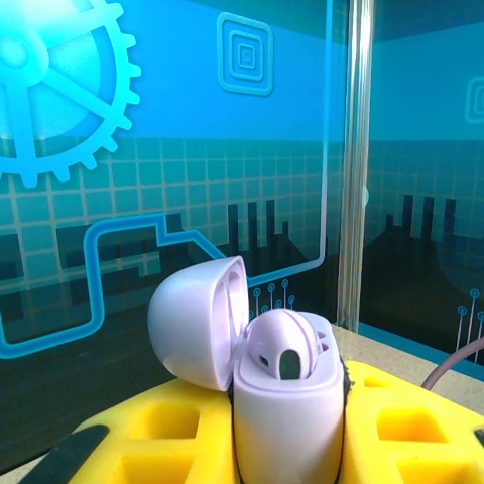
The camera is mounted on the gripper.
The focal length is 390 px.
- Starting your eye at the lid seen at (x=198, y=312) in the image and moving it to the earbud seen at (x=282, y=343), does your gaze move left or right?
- right
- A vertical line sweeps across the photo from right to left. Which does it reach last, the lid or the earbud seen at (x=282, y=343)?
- the lid
